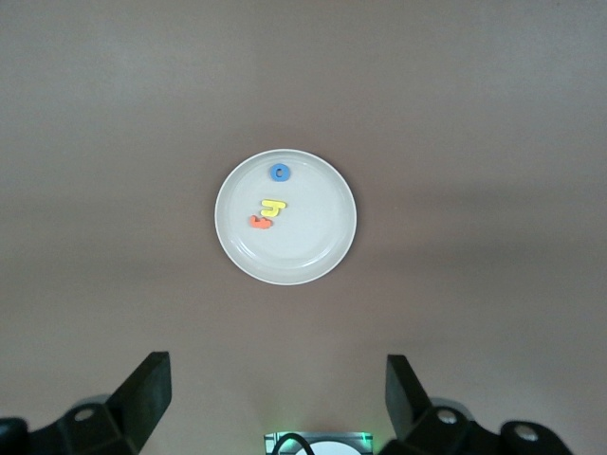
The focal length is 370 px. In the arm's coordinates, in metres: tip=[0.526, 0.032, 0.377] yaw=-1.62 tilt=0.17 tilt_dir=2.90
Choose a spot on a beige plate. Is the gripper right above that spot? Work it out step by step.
Beige plate: pixel (286, 216)
Going straight down, the gripper lands at: (304, 197)
Offset right in the image ~ -0.026 m
Offset up in the image ~ -0.028 m
Image right, in the arm's axes = (cos(yaw), sin(yaw)) = (cos(-1.62), sin(-1.62)) = (-0.049, -0.999)
Image up, in the arm's axes = (-sin(yaw), cos(yaw)) = (0.999, -0.049)
Move = offset right * image right + offset up * image up = -0.026 * (-0.049, -0.999) + (-0.028) * (0.999, -0.049) = (-0.027, 0.027) m
Target = tip + move = (0.526, 0.032) + (-0.027, 0.027) = (0.499, 0.059) m
Distance to move = sqrt((-0.027)**2 + 0.027**2) = 0.038 m
Lined up (within 0.02 m)? 0.038 >= 0.02, so no
